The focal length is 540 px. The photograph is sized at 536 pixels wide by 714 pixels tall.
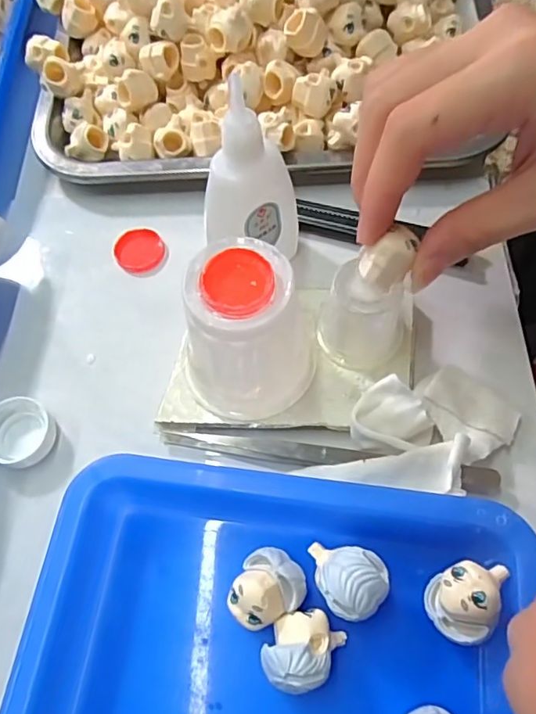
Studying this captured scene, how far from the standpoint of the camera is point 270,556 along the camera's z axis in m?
0.191

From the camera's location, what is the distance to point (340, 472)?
0.214 metres

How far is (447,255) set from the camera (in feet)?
0.660

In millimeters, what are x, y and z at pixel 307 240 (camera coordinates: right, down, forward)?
(20, -60, 286)

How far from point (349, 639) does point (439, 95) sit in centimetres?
18.6

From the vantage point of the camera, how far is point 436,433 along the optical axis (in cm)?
22.3

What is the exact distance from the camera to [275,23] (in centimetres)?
30.5

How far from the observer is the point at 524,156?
0.611ft

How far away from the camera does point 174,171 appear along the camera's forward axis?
11.44 inches

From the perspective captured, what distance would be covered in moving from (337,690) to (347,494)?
0.069m

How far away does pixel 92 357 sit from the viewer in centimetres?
25.9

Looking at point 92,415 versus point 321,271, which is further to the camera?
point 321,271

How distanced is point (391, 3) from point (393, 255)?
0.635ft

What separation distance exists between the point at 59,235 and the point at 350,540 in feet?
0.716

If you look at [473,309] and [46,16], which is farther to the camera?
[46,16]

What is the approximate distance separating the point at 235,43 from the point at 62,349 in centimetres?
18.4

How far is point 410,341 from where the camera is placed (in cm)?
24.5

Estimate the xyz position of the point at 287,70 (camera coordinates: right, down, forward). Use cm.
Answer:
(1.0, -15.0, 29.3)

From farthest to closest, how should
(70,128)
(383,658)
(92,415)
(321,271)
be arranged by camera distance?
(70,128)
(321,271)
(92,415)
(383,658)

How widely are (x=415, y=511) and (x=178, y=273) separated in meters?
0.165

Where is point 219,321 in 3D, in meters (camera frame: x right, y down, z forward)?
(-0.017, -0.012, 0.185)

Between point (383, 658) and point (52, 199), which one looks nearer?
point (383, 658)

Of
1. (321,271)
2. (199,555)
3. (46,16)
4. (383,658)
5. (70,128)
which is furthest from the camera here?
(46,16)
